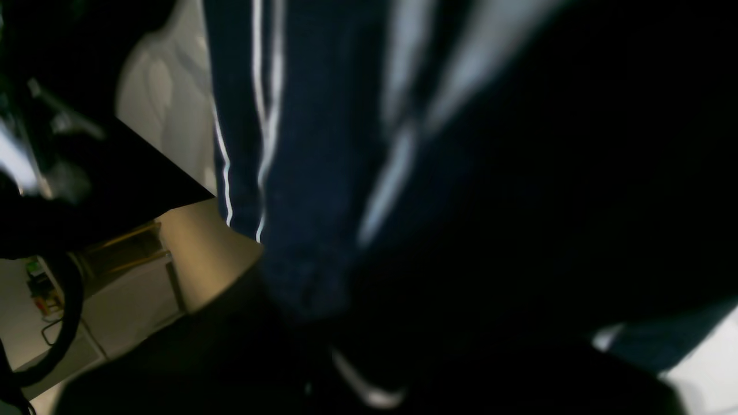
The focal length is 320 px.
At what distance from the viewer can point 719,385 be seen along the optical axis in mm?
104

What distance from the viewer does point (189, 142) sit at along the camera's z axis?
290mm

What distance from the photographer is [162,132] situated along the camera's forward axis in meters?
0.320

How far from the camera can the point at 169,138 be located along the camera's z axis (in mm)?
314

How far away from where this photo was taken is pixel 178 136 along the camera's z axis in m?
0.299
